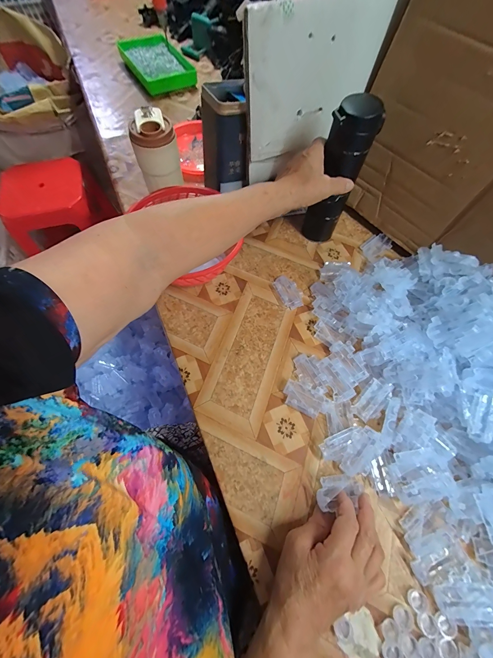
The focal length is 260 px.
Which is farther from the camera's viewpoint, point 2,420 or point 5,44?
point 5,44

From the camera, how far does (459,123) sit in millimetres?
370

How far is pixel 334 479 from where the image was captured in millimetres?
351

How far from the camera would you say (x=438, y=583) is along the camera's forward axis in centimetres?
30.9

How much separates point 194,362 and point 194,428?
0.207m

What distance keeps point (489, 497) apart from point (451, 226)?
402 millimetres

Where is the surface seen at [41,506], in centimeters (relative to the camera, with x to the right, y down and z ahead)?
(-13.1, 11.3, 16.7)

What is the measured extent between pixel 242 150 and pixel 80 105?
927 mm

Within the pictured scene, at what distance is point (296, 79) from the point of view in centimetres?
38.5

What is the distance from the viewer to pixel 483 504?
1.078 ft

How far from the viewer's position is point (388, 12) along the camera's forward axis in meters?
0.365

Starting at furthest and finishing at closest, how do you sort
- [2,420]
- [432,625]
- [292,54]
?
[292,54], [432,625], [2,420]

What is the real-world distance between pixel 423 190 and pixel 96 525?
0.612 meters

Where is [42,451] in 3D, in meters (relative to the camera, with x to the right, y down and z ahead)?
(-0.136, 0.082, 0.174)

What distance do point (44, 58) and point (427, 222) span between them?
5.229 feet

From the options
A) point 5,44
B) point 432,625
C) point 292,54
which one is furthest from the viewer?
point 5,44

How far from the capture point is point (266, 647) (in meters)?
0.259

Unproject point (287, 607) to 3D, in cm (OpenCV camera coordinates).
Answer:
(4.2, 28.4, 26.7)

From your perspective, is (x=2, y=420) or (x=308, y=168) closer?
(x=2, y=420)

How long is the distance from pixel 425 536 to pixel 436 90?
1.965 ft

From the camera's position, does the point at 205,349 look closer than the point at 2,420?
No

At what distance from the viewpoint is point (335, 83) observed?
411mm

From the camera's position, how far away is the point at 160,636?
17.7 centimetres
